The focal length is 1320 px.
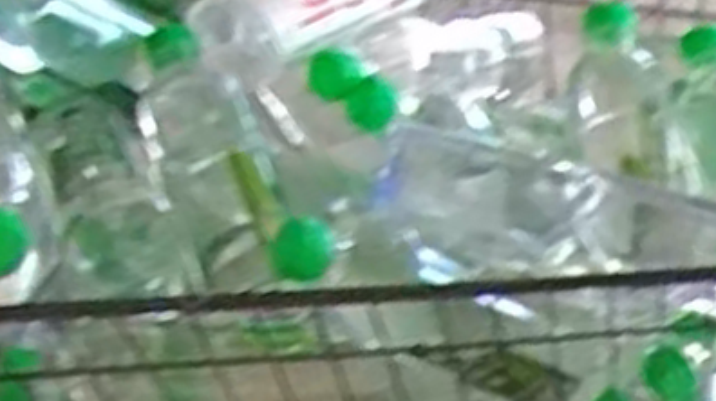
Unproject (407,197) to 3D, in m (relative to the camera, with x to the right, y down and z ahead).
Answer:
(0.027, -0.001, 0.717)

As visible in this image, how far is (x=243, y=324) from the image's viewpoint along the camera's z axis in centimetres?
68.9

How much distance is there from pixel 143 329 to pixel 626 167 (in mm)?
285

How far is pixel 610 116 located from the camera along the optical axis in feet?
2.709

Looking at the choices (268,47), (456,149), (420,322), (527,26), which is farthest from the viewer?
(527,26)

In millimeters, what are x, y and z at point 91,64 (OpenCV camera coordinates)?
(-169, -87, 854)

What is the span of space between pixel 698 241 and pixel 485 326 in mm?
157

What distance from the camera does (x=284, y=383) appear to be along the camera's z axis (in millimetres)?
684

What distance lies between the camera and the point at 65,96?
33.29 inches

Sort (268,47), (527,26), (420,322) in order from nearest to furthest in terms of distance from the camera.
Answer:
(420,322) < (268,47) < (527,26)

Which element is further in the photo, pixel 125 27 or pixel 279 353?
pixel 125 27

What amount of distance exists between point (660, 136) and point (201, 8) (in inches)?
11.37

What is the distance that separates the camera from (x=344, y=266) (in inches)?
25.61

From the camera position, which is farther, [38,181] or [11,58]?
[11,58]

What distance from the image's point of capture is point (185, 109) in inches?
31.52

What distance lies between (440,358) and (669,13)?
36.6 centimetres

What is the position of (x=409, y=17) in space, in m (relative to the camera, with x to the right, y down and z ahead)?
(0.033, -0.119, 0.855)

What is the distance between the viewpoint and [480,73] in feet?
2.909

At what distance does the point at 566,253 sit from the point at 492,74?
0.194 metres

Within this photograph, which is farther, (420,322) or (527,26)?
(527,26)

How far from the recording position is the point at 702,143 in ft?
2.613

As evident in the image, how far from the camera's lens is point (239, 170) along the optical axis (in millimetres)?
762

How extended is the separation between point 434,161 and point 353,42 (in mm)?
156
